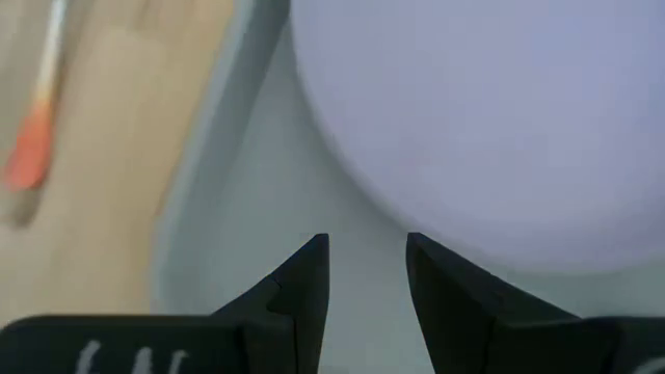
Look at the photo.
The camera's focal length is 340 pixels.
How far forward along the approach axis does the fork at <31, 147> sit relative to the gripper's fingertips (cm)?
10.1 centimeters.
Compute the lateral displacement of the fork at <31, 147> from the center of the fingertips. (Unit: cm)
Left by 19.2 centimeters.
